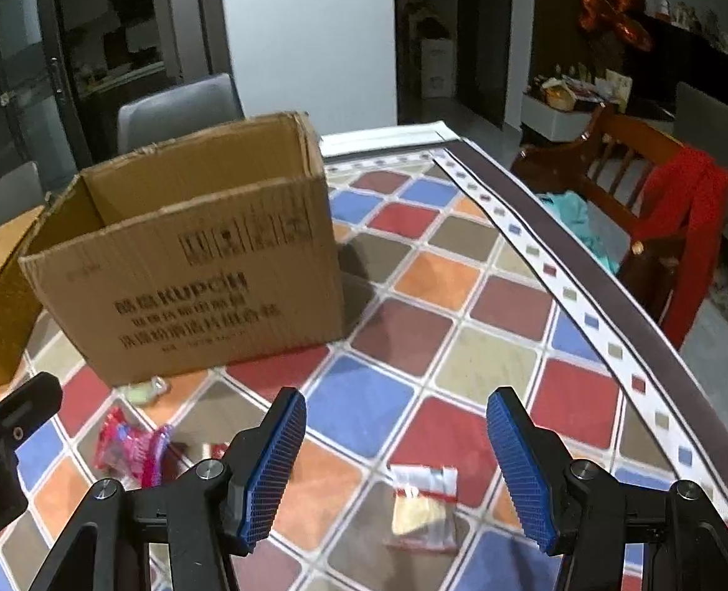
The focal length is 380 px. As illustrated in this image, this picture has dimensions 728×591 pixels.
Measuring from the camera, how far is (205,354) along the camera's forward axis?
0.942 ft

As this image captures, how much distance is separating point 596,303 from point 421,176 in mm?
302

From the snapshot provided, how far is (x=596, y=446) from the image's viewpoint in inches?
8.71

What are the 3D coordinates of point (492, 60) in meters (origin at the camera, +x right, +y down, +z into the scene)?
(0.960, -1.820, 2.444)

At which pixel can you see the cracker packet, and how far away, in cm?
(423, 510), 20.1 cm

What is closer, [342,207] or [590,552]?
[590,552]

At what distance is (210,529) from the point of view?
0.196 feet

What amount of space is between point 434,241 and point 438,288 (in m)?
0.074

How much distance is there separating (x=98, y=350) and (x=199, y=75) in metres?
1.423

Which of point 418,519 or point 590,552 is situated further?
point 418,519

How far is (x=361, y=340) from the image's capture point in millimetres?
314

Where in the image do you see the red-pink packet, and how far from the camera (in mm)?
(131, 449), 219 mm

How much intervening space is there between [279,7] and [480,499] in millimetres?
1413

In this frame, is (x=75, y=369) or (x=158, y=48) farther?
(x=158, y=48)

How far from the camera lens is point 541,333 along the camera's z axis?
0.988 feet

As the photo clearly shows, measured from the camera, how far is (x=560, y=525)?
0.059 m

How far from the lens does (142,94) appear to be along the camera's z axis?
8.508 feet

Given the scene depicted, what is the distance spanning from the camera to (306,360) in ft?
1.001

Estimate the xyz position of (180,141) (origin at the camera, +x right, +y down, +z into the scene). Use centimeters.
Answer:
(-16.9, -13.8, 30.1)
